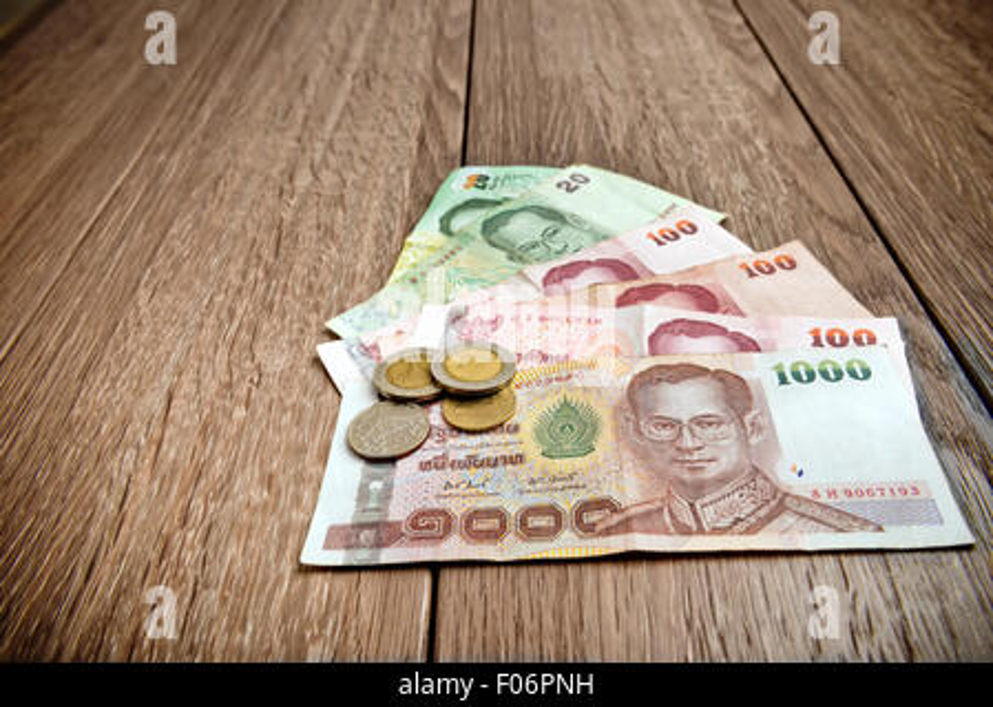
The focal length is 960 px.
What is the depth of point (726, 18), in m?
0.435
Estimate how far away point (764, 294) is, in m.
0.286
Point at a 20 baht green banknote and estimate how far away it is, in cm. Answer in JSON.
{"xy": [518, 241], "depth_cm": 32.0}
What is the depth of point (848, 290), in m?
0.286
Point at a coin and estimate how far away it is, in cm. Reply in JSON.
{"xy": [474, 370], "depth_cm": 26.0}
